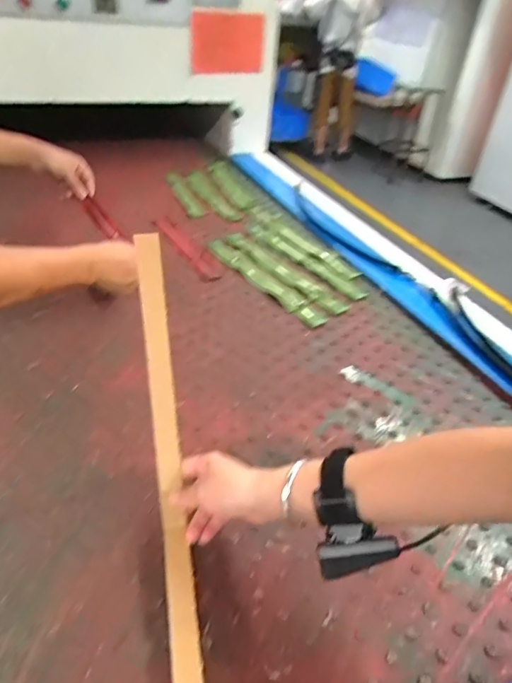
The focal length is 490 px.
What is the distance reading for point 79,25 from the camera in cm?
114.2

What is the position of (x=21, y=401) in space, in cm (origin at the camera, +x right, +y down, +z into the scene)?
(-30.4, 7.8, 63.4)

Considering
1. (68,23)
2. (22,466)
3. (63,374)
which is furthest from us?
(68,23)

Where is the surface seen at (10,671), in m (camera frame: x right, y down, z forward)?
(-0.199, 0.268, 0.397)

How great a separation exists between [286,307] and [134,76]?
0.842 meters

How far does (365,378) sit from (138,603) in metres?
0.425

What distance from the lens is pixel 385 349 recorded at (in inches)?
31.72

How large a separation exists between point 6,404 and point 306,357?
0.418 m

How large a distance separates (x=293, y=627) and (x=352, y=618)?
0.186 feet

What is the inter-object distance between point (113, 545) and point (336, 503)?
0.232m

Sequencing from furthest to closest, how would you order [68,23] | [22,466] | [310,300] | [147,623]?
[68,23] > [310,300] > [22,466] > [147,623]

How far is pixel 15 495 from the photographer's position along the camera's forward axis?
52.2 centimetres

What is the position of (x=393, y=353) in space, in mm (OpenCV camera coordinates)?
(227, 19, 806)

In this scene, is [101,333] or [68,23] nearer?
[101,333]

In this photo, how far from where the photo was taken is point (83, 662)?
40.6cm

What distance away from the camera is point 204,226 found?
3.690 ft

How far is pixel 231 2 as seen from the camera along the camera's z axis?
4.366ft

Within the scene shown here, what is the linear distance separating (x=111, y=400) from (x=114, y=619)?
28.6 centimetres

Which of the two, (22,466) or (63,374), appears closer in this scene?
(22,466)

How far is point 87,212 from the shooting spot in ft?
3.145

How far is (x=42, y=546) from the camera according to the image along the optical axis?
0.479m

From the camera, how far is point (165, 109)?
4.617 ft

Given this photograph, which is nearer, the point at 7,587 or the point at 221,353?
the point at 7,587
